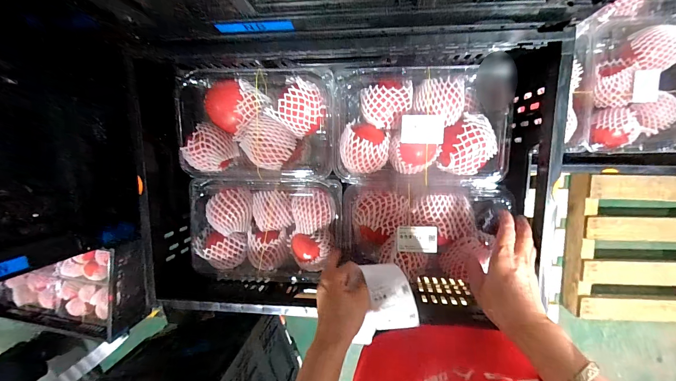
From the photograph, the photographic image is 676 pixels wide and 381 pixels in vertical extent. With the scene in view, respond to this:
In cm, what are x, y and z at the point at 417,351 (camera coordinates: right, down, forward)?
(14.7, 29.8, 55.4)

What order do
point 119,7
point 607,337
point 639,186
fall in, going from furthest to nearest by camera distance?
point 607,337 → point 639,186 → point 119,7

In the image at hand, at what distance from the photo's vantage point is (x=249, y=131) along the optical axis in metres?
0.479

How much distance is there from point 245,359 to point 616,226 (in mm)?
1269

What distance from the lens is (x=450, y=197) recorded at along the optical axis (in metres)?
0.476

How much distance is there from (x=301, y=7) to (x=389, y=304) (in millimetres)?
397

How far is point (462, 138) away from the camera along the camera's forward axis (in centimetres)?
44.4

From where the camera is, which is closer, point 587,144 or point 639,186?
point 587,144

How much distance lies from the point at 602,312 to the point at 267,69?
4.326ft

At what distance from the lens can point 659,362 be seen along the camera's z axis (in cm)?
113.8

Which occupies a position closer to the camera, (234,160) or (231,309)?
(231,309)

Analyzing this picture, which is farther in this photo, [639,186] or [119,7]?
[639,186]

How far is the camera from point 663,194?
3.152ft

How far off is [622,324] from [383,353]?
3.679 feet

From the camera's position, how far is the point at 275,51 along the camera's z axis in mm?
429

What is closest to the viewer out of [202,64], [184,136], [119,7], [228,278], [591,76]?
[119,7]

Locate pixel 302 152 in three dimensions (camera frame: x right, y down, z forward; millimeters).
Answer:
(-69, -73, 574)

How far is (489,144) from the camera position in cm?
45.0

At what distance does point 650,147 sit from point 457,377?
62.9 centimetres

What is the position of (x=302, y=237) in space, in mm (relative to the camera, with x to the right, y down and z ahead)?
(-61, 80, 511)

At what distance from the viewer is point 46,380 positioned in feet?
4.410

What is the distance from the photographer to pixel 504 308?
336mm

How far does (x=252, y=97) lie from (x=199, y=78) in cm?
8.8
